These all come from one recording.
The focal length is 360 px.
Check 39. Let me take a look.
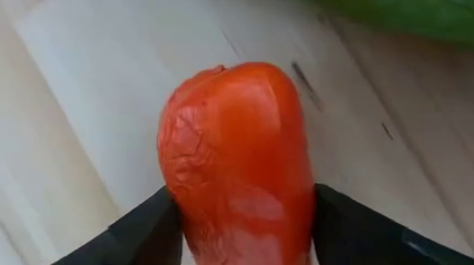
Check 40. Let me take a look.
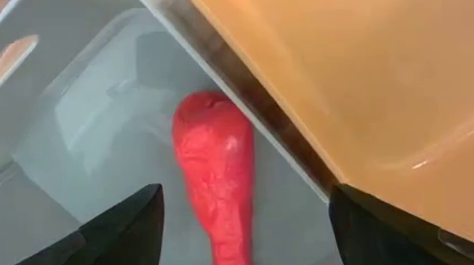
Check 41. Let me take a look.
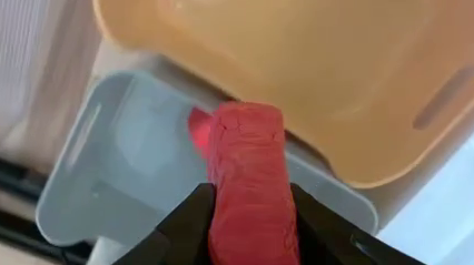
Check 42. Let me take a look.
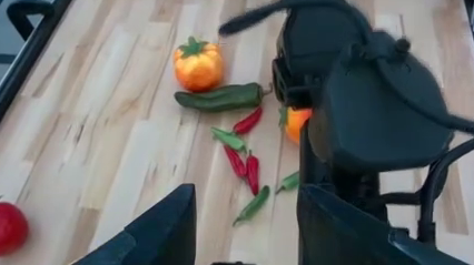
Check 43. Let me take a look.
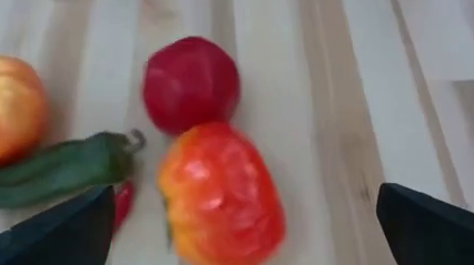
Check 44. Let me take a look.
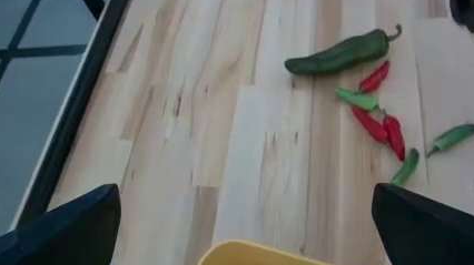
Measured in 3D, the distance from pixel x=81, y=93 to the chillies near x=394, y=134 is 43 centimetres.
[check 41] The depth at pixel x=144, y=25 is 23 centimetres.
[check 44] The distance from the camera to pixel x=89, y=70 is 55 centimetres.
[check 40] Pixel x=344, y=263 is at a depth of 10 centimetres.
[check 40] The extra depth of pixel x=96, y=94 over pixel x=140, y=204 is 9 centimetres.
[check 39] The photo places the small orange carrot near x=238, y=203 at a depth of 8 centimetres.
